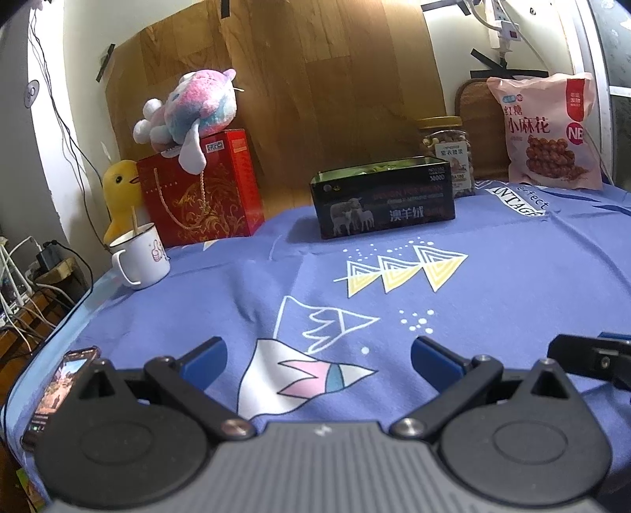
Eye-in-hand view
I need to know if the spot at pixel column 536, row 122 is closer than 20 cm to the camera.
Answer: No.
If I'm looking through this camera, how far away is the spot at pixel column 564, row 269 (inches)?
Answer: About 8.6 in.
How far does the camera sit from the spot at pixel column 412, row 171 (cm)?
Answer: About 36.0 cm.
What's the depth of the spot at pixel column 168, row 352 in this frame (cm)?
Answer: About 24.5 cm.
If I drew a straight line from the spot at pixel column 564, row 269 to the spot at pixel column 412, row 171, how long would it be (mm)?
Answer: About 227 mm.
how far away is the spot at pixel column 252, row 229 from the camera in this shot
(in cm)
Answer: About 50.9 cm.
